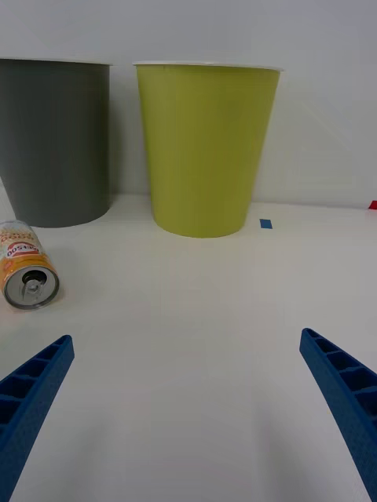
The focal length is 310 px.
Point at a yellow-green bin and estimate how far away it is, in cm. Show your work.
Pixel: (204, 140)
Edge pixels: (200, 237), (207, 64)
Apparent size = √((207 - 200)² + (237 - 64)²) = 173 px
Actual size ≈ 22.6 cm
Distance from the camera = focal length · actual size / apparent size = 310 · 22.6 / 173 = 40.5 cm
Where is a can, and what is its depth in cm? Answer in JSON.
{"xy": [27, 274], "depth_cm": 29.8}
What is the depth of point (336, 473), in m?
0.19
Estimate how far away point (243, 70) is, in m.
0.34
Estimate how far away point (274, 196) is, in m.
0.61
